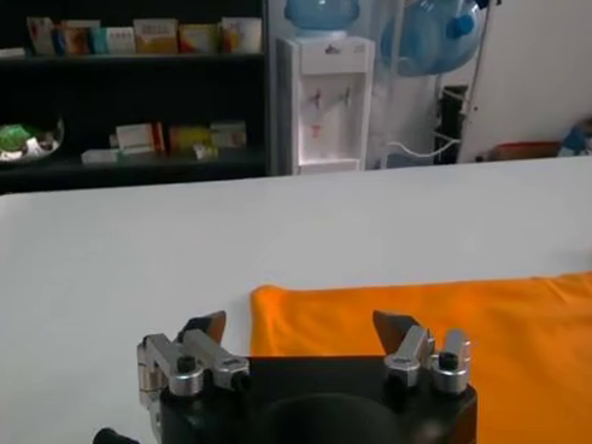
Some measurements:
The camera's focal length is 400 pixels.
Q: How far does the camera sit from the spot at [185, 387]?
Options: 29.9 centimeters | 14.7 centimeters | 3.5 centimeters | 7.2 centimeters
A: 14.7 centimeters
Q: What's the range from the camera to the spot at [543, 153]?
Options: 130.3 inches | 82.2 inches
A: 82.2 inches
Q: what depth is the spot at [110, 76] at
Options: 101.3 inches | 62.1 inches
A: 62.1 inches
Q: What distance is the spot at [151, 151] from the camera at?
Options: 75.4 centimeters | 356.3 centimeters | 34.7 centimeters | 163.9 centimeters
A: 163.9 centimeters
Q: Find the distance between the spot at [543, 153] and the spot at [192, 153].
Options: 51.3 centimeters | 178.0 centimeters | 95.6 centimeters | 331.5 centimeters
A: 178.0 centimeters
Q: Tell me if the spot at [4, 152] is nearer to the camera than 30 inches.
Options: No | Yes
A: No
